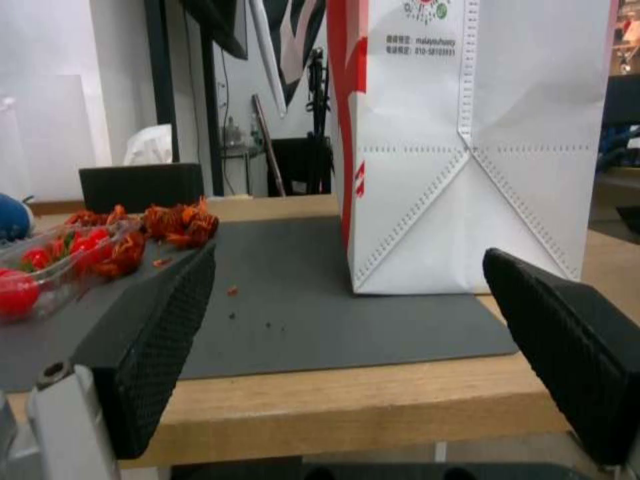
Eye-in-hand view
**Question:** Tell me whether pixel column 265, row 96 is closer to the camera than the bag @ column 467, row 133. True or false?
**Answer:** false

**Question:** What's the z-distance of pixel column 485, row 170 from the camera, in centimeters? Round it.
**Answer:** 27

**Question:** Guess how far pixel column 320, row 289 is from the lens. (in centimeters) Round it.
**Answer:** 31

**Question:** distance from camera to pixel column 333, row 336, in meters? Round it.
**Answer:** 0.24

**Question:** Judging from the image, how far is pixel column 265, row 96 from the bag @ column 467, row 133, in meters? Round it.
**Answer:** 2.76

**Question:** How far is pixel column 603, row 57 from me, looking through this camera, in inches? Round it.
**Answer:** 10

